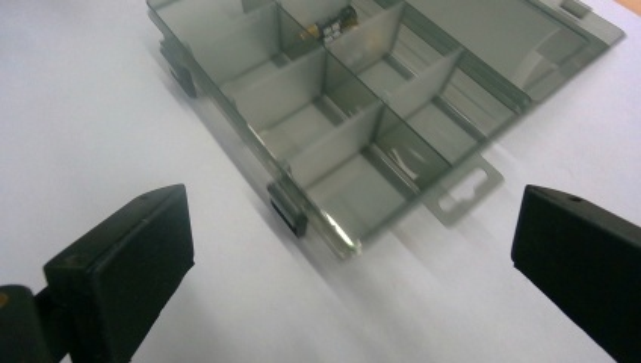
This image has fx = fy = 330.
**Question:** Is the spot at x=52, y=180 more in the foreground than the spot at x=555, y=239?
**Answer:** no

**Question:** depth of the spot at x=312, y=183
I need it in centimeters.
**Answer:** 19.2

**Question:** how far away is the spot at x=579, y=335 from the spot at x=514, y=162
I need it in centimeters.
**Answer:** 9.8

